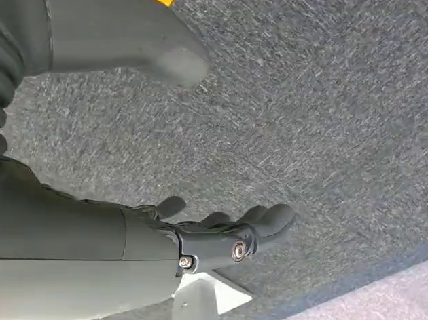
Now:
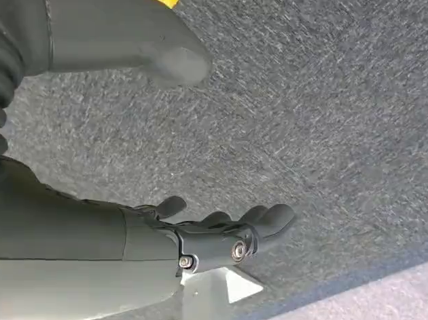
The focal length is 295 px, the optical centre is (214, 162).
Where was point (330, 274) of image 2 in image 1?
[317, 282]
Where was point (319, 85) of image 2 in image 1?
[299, 98]
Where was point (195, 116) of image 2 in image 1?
[180, 129]
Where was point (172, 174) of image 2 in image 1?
[159, 186]
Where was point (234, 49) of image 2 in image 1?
[217, 64]
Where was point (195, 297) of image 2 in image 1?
[185, 309]
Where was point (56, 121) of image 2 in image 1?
[42, 134]
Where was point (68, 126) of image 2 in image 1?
[54, 139]
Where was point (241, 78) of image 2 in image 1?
[224, 92]
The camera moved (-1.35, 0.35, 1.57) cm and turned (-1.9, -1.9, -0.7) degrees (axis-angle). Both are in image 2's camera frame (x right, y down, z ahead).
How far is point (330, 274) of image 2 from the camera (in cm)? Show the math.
Same point in image 1: (317, 282)
Lens distortion: small
Corrected for the turn = (317, 282) rotated by (1.9, 1.9, 0.7) degrees = (325, 273)
Disparity in x = 325 - 330 = -5 px, too small to triangulate
Depth ≈ 116.6 cm
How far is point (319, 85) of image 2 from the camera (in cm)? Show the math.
Same point in image 1: (299, 98)
Lens distortion: small
Corrected for the turn = (299, 98) rotated by (1.9, 1.9, 0.7) degrees = (311, 88)
Disparity in x = 311 - 319 = -8 px, too small to triangulate
Depth ≈ 69.5 cm
